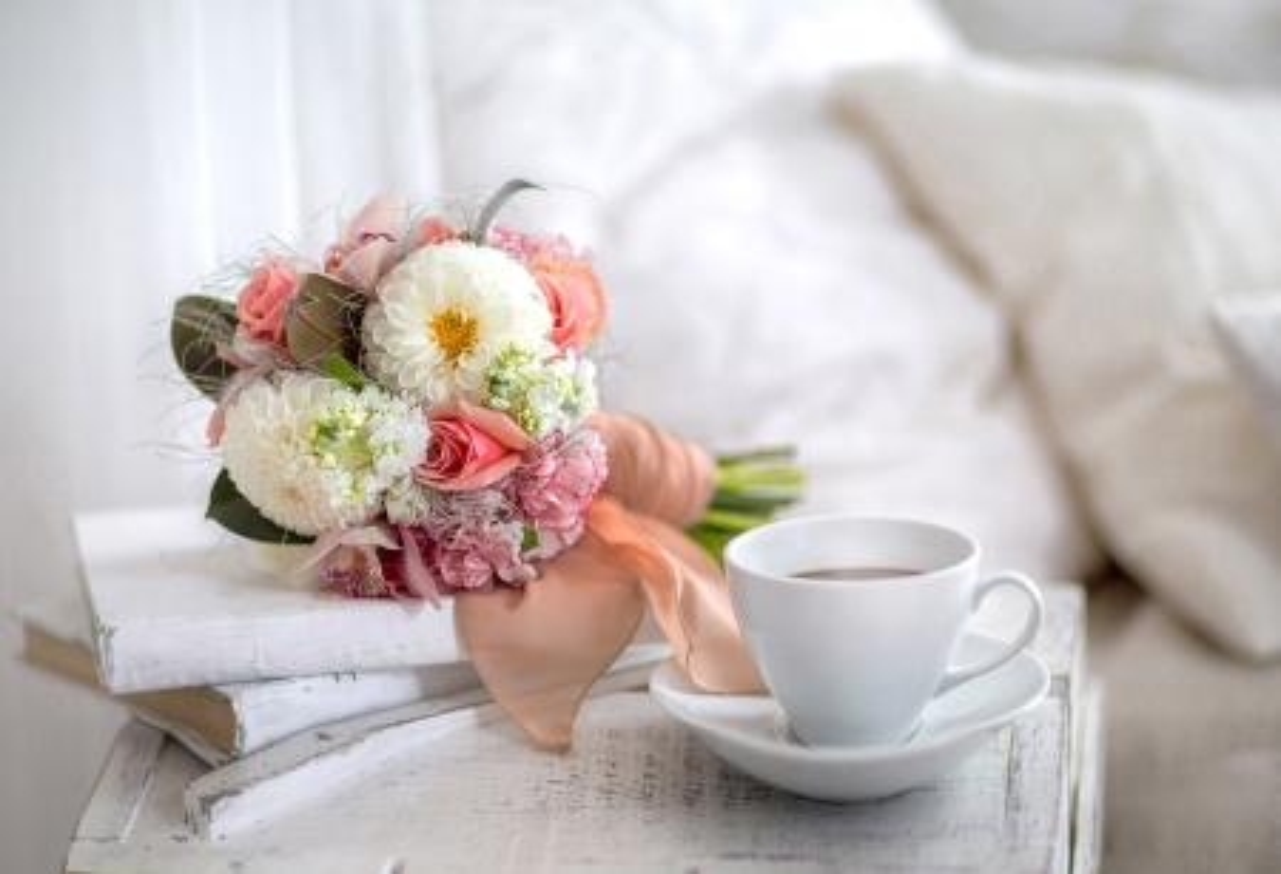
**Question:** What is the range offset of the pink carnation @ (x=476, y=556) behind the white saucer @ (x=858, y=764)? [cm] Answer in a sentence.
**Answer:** The pink carnation @ (x=476, y=556) is 11.3cm farther back.

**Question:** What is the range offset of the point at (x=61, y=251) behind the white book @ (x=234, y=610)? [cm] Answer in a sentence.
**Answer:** The point at (x=61, y=251) is 17.9cm farther back.

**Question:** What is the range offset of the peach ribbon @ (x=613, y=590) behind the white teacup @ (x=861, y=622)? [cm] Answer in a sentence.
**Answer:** The peach ribbon @ (x=613, y=590) is 13.6cm farther back.

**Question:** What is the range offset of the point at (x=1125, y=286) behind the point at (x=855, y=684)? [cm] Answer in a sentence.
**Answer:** The point at (x=1125, y=286) is 39.2cm farther back.

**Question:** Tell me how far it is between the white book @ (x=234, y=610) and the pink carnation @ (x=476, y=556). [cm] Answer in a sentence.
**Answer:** My estimate is 10.3cm.

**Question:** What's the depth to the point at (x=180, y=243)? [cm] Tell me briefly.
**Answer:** Depth: 100.1cm.

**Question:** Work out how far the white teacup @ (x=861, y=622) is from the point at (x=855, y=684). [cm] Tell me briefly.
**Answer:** Estimated: 2.7cm.

